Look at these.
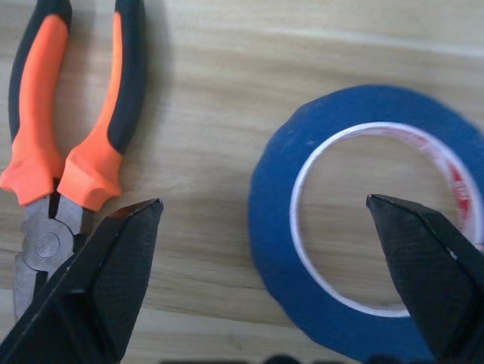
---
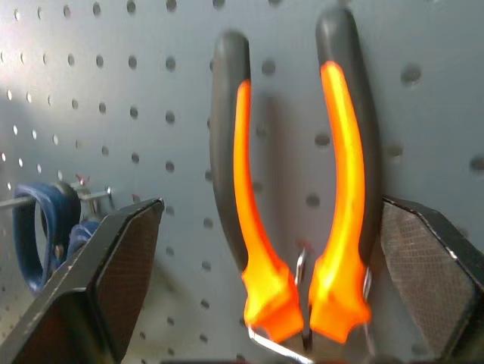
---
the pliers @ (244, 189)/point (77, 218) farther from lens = Point (77, 218)
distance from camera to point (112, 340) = 6.5cm
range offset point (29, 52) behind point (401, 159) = 8.0cm
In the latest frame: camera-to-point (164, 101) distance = 14.4cm
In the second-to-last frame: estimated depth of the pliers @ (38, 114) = 11.9cm
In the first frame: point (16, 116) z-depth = 11.7cm
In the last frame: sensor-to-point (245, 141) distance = 9.6cm
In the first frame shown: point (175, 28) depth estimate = 14.6cm
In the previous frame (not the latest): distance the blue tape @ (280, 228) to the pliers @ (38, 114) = 10.9cm
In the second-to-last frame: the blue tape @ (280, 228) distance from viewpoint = 12.0cm
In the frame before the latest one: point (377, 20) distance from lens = 15.3cm
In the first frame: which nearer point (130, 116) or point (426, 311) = Point (426, 311)
